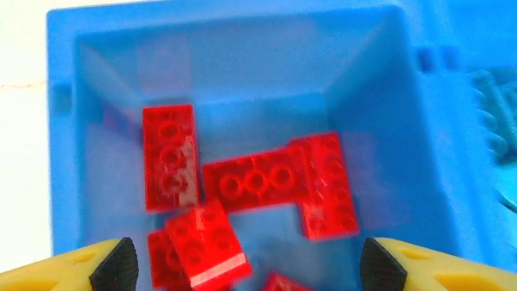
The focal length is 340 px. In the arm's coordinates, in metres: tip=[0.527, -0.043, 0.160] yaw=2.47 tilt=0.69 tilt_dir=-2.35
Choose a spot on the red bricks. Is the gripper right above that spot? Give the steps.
Red bricks: at (255, 180)
Going straight down, the gripper lands at: (234, 234)
Offset right in the image ≈ 0.014 m
Offset up in the image ≈ 0.030 m
Image right, in the arm's axes = (cos(yaw), sin(yaw)) = (cos(2.47), sin(2.47)) = (-0.783, 0.622)
Image up, in the arm's axes = (-sin(yaw), cos(yaw)) = (-0.622, -0.783)
Move = offset right × image right + offset up × image up = 0.014 × (-0.783, 0.622) + 0.030 × (-0.622, -0.783) = (-0.030, -0.015) m
Goal = tip + move = (0.527, -0.043) + (-0.030, -0.015) = (0.497, -0.058) m
Distance to move = √((-0.030)² + (-0.015)²) = 0.034 m
Lined up (within 0.02 m)? 0.034 ≥ 0.02, so no
